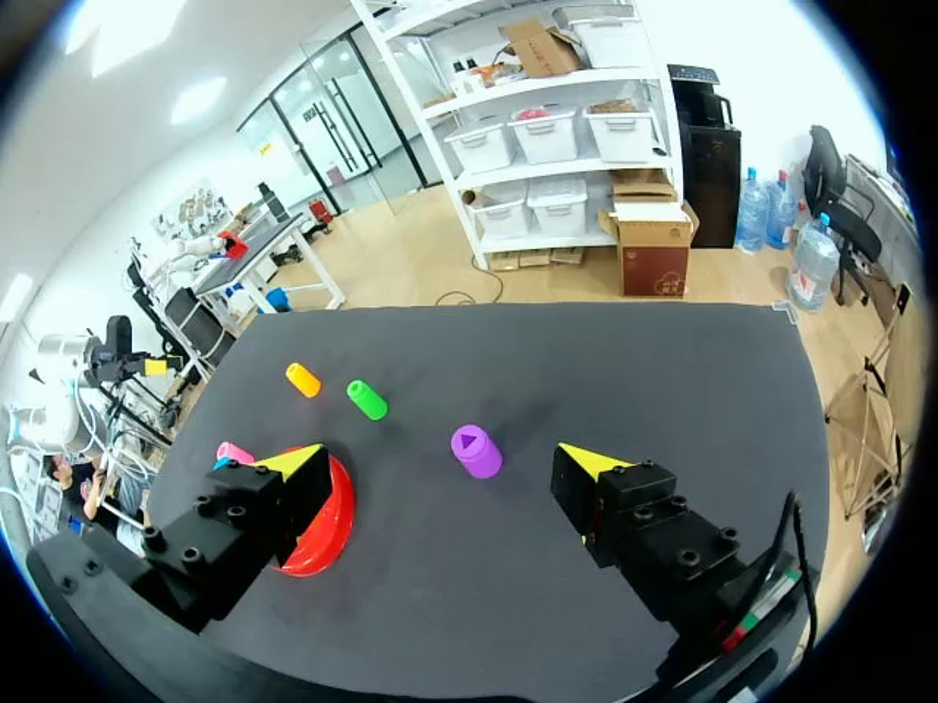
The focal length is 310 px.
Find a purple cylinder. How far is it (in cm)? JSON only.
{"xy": [474, 447], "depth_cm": 24.5}
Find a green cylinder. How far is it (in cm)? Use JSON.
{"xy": [359, 391], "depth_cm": 35.3}
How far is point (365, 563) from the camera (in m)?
0.25
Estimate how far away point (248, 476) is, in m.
0.07
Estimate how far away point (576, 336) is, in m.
0.35
